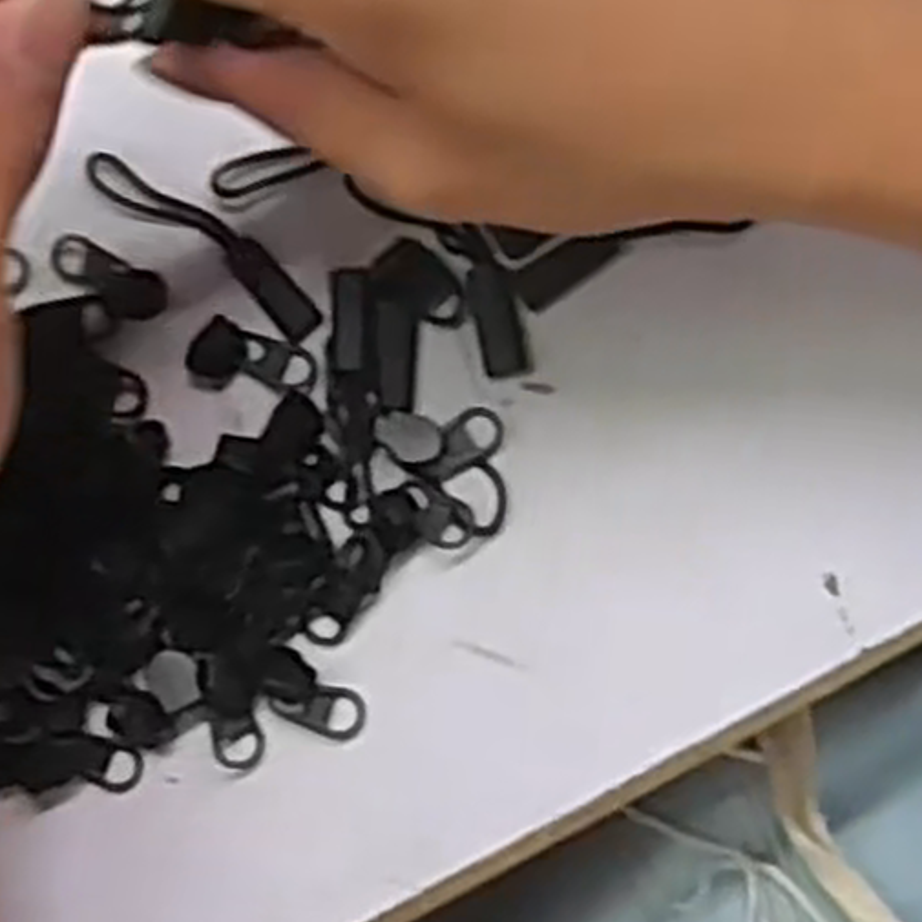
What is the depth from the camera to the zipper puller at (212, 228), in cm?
31.7
